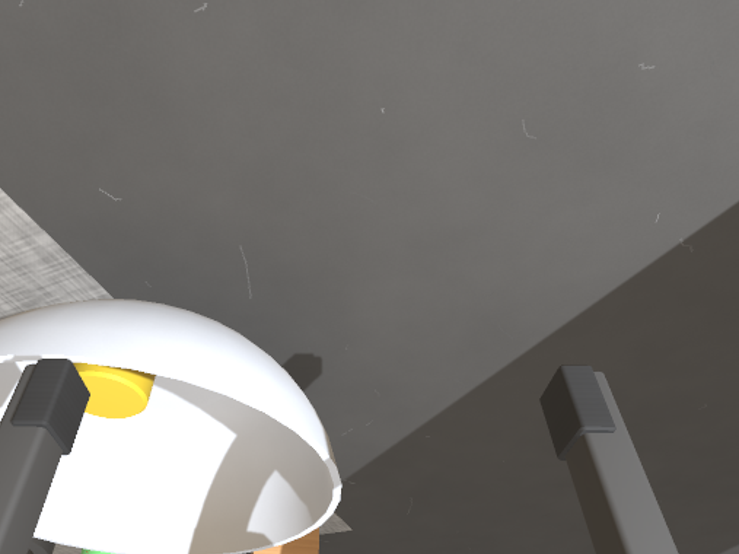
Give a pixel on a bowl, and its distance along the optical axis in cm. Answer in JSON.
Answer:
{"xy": [142, 464], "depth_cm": 26.0}

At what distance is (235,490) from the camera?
0.258 metres

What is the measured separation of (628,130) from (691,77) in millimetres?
19

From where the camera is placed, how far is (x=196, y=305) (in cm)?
21.0

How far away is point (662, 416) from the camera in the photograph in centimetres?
28.0

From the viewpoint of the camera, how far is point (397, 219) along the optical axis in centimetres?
18.4

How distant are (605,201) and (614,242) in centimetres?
2.0

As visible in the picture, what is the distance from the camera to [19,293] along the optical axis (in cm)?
20.1

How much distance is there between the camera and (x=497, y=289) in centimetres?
21.0

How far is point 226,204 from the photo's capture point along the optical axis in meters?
0.176

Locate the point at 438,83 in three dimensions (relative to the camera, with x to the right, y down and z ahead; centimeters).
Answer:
(1.8, -5.3, 15.2)

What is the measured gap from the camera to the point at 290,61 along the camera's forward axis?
5.71 inches

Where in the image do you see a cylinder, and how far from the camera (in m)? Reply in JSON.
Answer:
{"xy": [115, 389], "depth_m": 0.198}

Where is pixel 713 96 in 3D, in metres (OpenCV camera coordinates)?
(0.095, -0.050, 0.159)

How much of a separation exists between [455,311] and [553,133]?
80 millimetres
